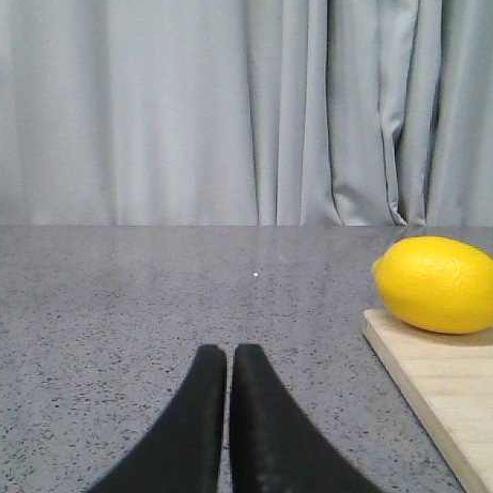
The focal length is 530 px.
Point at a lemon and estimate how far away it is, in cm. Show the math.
Pixel: (440, 284)
Edge pixels: (443, 237), (443, 332)
Span in pixels = 332 − 237 = 95 px
Real span ≈ 6.3 cm
Depth = focal length × real span ÷ span in pixels = 530 × 6.3 ÷ 95 = 35.1 cm
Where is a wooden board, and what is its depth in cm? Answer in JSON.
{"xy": [490, 391], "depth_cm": 29.6}
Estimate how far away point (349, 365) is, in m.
0.359
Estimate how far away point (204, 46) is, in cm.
66.7
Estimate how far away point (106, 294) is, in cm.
47.9
